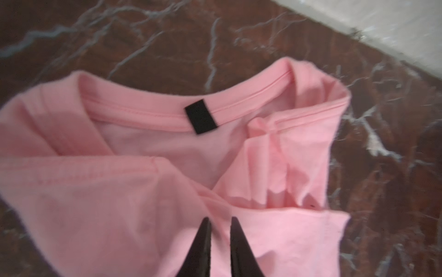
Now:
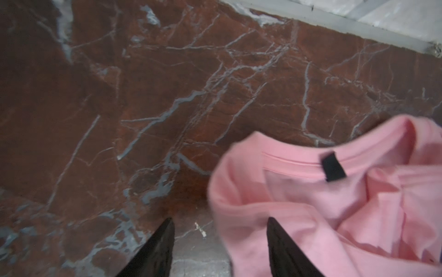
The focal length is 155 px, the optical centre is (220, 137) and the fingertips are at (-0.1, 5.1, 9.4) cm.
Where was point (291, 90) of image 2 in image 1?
[193, 45]
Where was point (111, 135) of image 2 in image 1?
out of view
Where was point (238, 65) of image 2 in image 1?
[125, 5]
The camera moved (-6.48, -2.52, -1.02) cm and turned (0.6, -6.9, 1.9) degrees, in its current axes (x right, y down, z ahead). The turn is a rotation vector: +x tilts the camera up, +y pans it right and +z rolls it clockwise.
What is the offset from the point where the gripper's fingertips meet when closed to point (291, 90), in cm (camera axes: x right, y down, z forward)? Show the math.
In image 1: (193, 45)
Lens distortion: small
Without the rotation = (193, 45) rotated by (-0.6, 6.9, -1.9) degrees = (209, 49)
Parallax in x = 209 - 291 = -82 px
Pixels from centre = 209 - 220 = -11 px
Depth = (focal length * move right - pixels from centre * move ahead) / parallax = (155 * (-6.48) - (-11) * (-1.02)) / (-82) = (-1004.4 - 11.22) / (-82) = -1015.62 / (-82) = 12.4 cm
Right of the camera: about 5.6 cm
Down from the camera: about -3.5 cm
Offset = (right, down, depth) - fingertips = (5.6, -3.5, 12.4) - (-0.1, 5.1, 9.4) = (5.7, -8.6, 3.0) cm
Between the fingers? no
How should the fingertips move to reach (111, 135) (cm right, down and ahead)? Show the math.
In image 1: out of view, so can't triangulate
Depth by eye: about 10.0 cm
Right of the camera = (x - centre x) * depth / focal length = (111 - 220) * 10.0 / 155 = -7.0 cm
Down from the camera = (y - centre y) * depth / focal length = (135 - 137) * 10.0 / 155 = -0.1 cm
Offset = (right, down, depth) - fingertips = (-7.0, -0.1, 10.0) - (-0.1, 5.1, 9.4) = (-6.9, -5.2, 0.6) cm
Between the fingers? no
